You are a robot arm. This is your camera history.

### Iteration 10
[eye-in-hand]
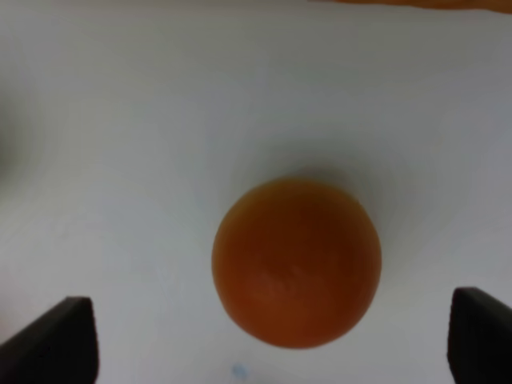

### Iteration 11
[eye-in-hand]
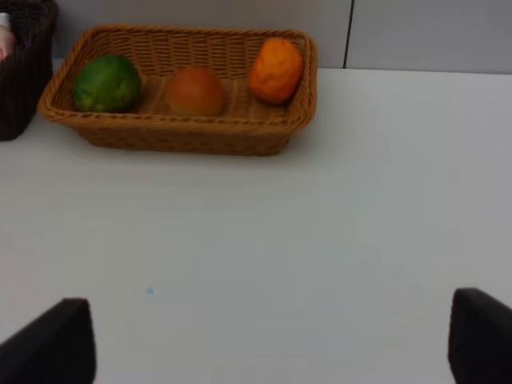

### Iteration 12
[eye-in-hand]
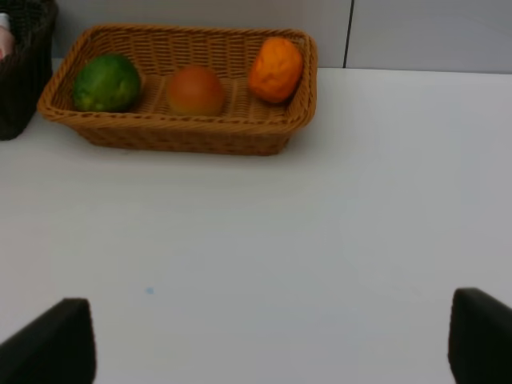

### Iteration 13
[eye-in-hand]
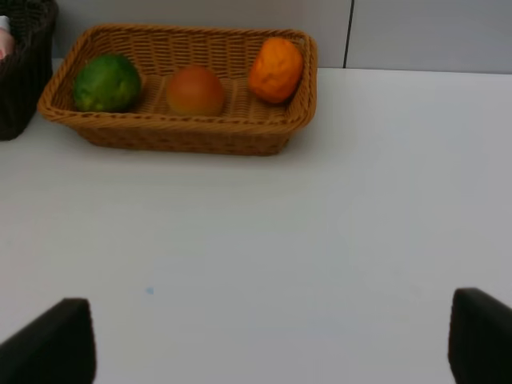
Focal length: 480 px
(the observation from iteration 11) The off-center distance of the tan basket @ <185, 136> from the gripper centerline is 7.9 centimeters left.
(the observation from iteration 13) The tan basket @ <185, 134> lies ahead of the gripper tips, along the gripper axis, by 40.8 centimeters.
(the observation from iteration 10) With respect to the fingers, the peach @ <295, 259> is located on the right.
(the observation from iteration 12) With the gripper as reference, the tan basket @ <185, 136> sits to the left.
